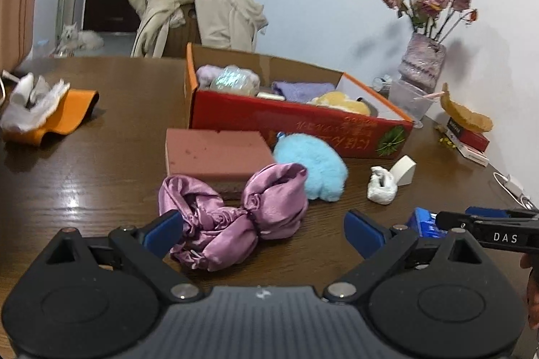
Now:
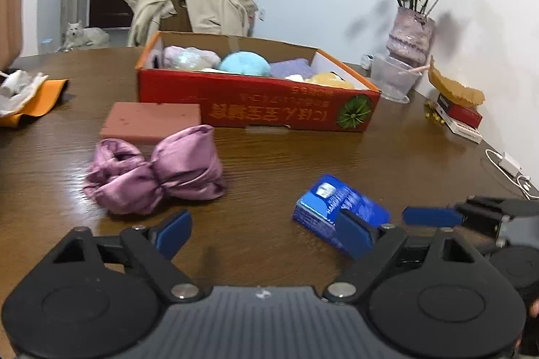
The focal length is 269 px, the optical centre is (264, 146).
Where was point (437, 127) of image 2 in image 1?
[449, 151]
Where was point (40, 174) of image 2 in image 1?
[84, 211]
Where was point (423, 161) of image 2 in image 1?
[448, 187]
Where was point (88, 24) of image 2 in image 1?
[83, 27]
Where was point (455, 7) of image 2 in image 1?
[465, 35]
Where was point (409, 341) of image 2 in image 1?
on the gripper
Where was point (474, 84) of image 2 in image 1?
[480, 109]
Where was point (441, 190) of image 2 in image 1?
hidden
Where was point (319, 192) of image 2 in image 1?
hidden
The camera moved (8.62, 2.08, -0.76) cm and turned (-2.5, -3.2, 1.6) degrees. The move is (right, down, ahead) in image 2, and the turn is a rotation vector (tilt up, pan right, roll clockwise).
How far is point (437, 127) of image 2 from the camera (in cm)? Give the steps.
Match in image 1: (449, 151)
Lens distortion: too large to triangulate
Depth ≈ 51.5 cm
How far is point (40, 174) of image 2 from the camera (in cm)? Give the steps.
Match in image 1: (84, 211)
Lens distortion: too large to triangulate
Depth ≈ 19.2 cm
